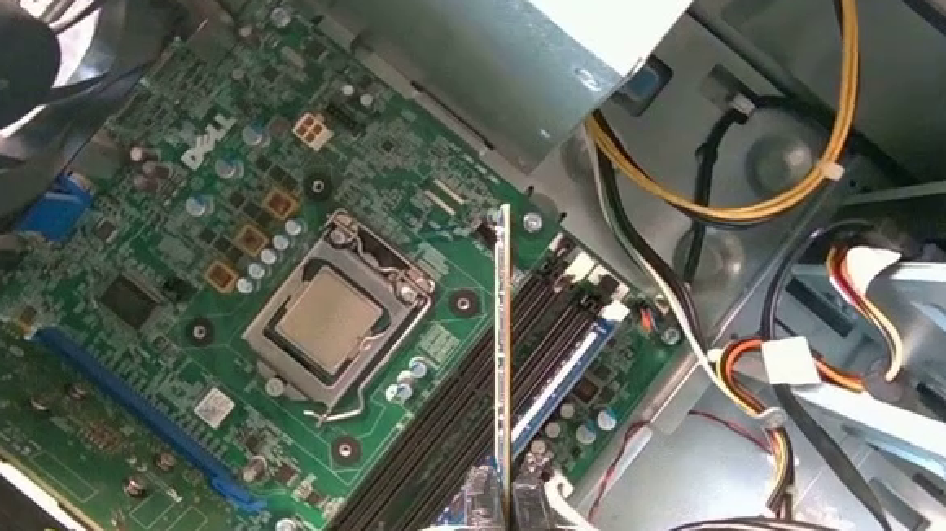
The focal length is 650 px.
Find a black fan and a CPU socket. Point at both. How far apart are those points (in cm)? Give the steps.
Black fan: at (35, 83), depth ≈ 17.2 cm
CPU socket: at (349, 303), depth ≈ 25.4 cm
Offset across the image ≈ 9.7 cm
Depth offset = 25.4 - 17.2 = 8.2 cm
Distance = √(offset across the image² + depth offset²) = √(9.7² + 8.2²) = 12.7 cm
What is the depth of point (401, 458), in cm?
25.3
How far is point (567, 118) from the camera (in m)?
0.167
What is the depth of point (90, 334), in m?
0.256
